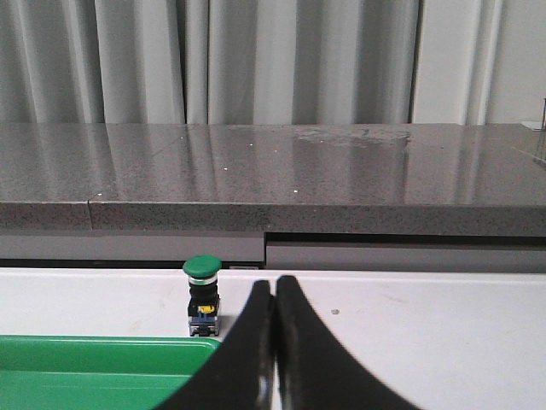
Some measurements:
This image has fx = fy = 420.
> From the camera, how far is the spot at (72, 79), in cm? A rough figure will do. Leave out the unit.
113
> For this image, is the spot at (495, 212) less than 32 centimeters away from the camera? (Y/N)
N
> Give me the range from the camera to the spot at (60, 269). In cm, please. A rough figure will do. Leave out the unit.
58
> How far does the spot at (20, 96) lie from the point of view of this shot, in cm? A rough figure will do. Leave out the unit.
115
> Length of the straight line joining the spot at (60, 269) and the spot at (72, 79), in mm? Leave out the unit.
727
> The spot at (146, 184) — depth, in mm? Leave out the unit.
615
